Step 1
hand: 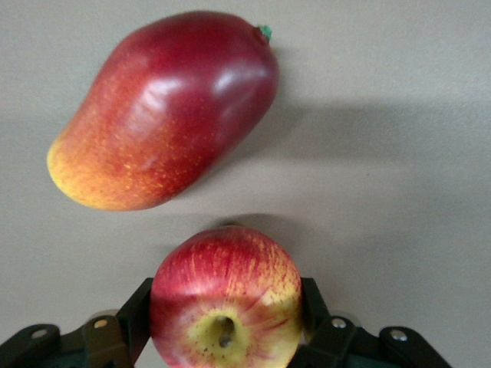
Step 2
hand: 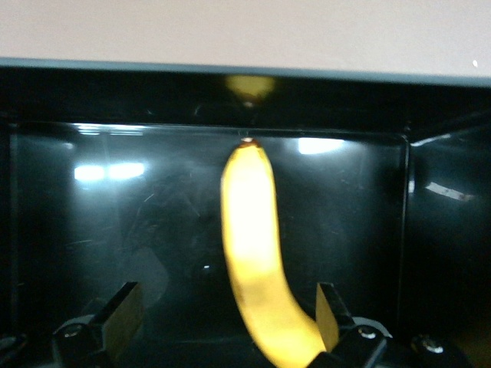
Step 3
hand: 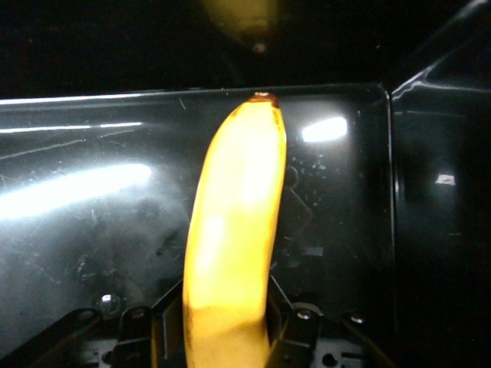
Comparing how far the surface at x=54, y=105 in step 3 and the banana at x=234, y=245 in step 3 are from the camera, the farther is the surface at x=54, y=105 in step 3.
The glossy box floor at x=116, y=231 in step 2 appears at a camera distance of 22.5 centimeters.
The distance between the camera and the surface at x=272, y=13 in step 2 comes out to 22.2 centimeters.
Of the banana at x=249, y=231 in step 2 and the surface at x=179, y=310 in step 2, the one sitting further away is the surface at x=179, y=310 in step 2.
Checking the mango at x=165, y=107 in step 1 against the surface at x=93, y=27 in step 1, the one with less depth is the mango at x=165, y=107 in step 1.
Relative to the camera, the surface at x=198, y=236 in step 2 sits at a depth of 22.7 centimeters.
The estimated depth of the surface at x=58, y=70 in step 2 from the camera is 12.6 centimeters.
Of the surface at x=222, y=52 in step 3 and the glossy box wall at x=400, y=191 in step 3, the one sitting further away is the glossy box wall at x=400, y=191 in step 3.
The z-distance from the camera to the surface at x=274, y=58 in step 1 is 12.7 centimeters.
